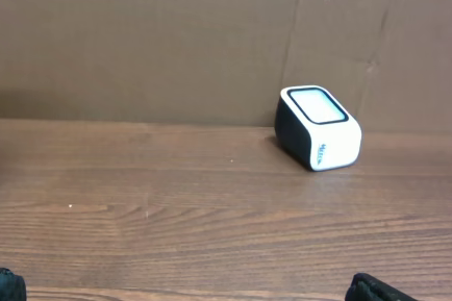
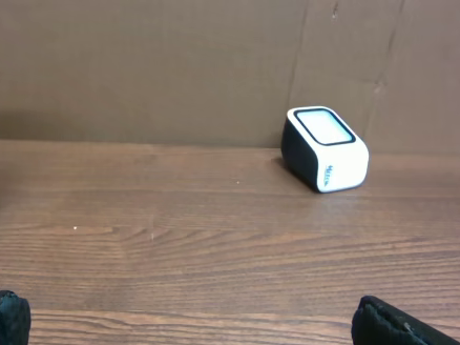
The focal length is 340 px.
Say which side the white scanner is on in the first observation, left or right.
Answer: Right.
